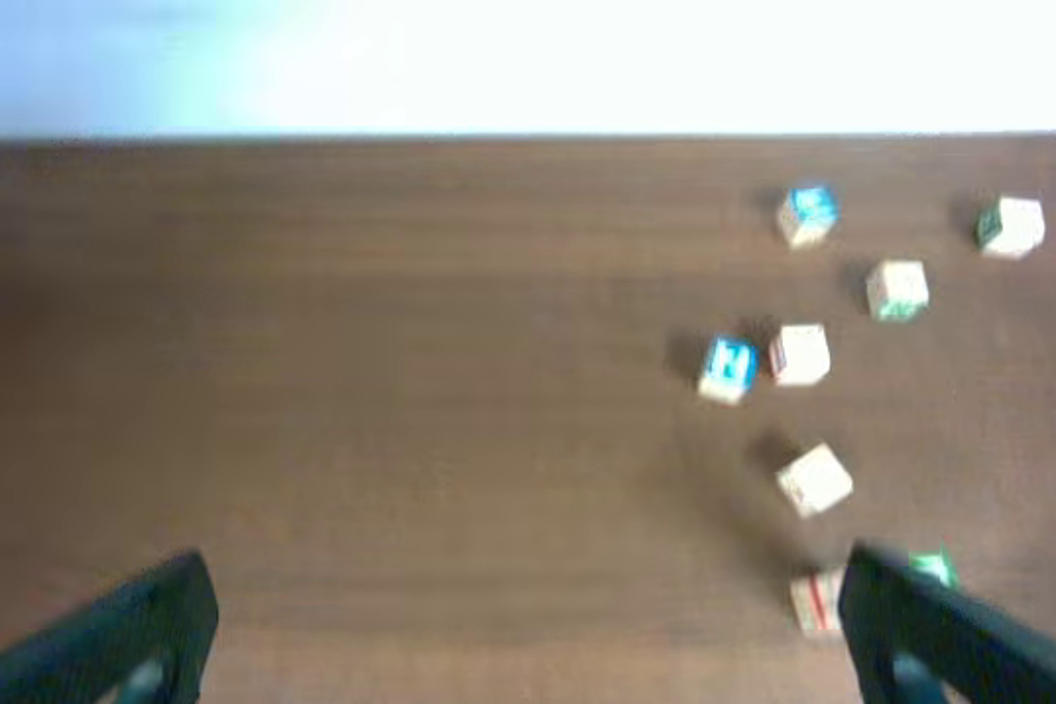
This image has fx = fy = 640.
Q1. Am I right that the blue-topped cube @ x=730, y=370 is wider than 60mm? Return a boolean.
A1. false

